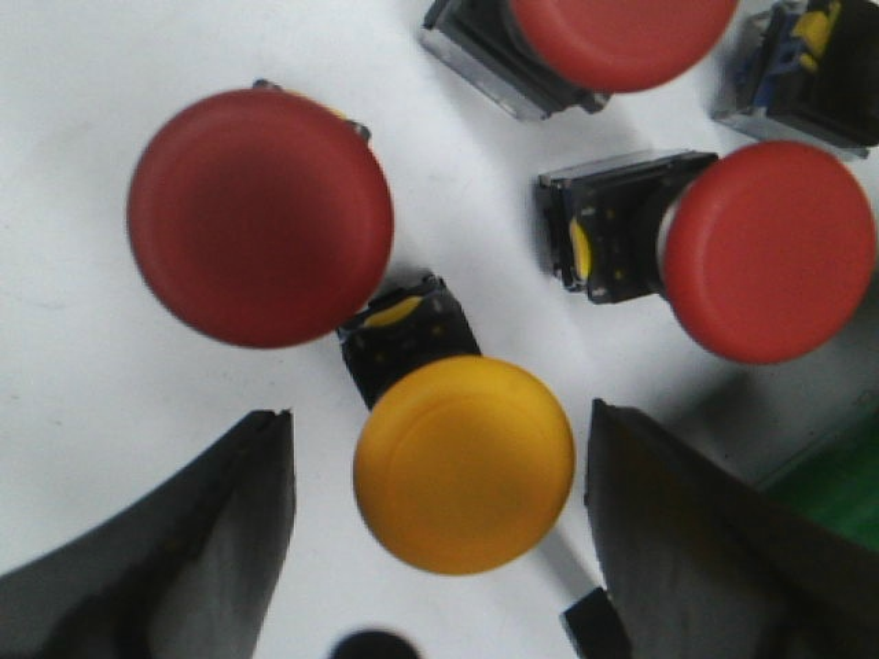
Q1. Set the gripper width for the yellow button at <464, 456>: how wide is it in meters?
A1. 0.038 metres

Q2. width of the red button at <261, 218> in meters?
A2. 0.037 metres

